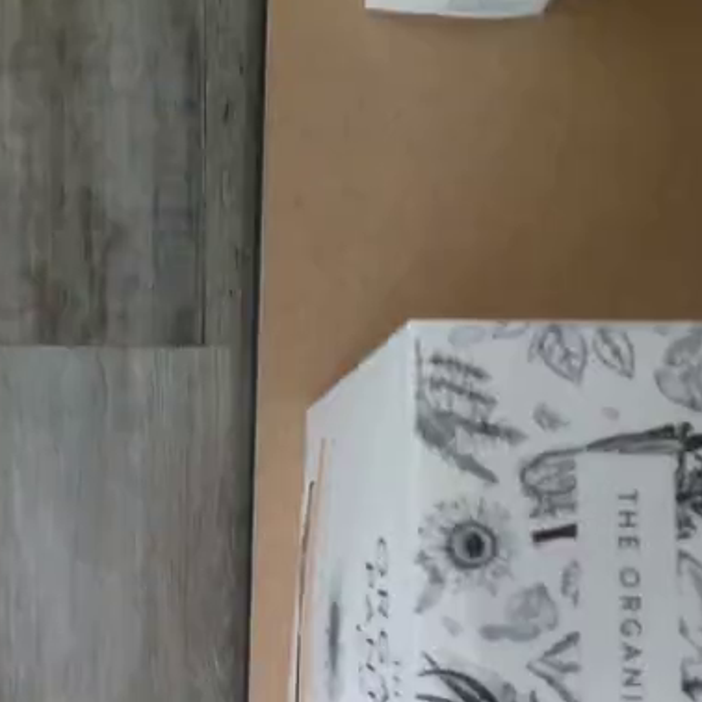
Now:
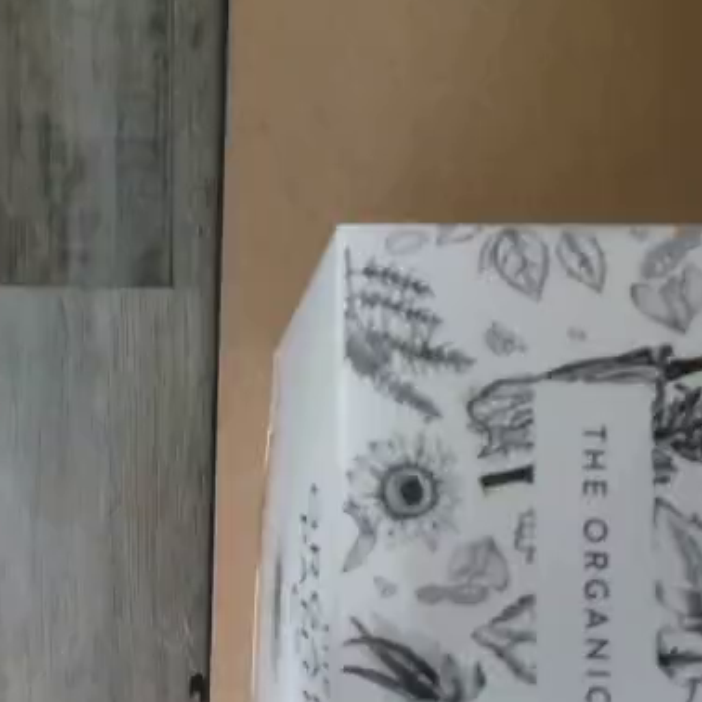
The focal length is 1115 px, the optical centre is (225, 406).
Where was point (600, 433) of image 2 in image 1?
[632, 497]
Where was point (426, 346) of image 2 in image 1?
[484, 423]
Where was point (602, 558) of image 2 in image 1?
[635, 601]
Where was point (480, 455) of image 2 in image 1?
[531, 515]
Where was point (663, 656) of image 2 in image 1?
[687, 683]
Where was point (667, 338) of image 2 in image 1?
[687, 417]
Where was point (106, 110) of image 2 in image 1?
[143, 183]
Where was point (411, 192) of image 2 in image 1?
[432, 264]
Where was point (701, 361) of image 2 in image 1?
out of view
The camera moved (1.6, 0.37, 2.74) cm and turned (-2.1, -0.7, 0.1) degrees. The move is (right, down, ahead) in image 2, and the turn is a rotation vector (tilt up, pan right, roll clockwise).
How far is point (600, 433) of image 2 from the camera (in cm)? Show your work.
Same point in image 1: (632, 497)
Lens distortion: small
With the camera's turn undone = (632, 497) rotated by (2.1, 0.7, -0.1) degrees = (647, 456)
Parallax in x = 647 - 600 = 47 px
Pixels from centre = 647 - 225 = 422 px
Depth = (focal length * move right - pixels from centre * move ahead) / parallax = (1115 * 1.6 - 422 * 2.74) / 47 = (1784 - 1156.28) / 47 = 627.72 / 47 = 13.4 cm
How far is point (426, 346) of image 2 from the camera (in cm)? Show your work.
Same point in image 1: (484, 423)
Lens distortion: small
With the camera's turn undone = (484, 423) rotated by (2.1, 0.7, -0.1) degrees = (498, 382)
Parallax in x = 498 - 426 = 72 px
Pixels from centre = 498 - 225 = 273 px
Depth = (focal length * move right - pixels from centre * move ahead) / parallax = (1115 * 1.6 - 273 * 2.74) / 72 = (1784 - 748.02) / 72 = 1035.98 / 72 = 14.4 cm
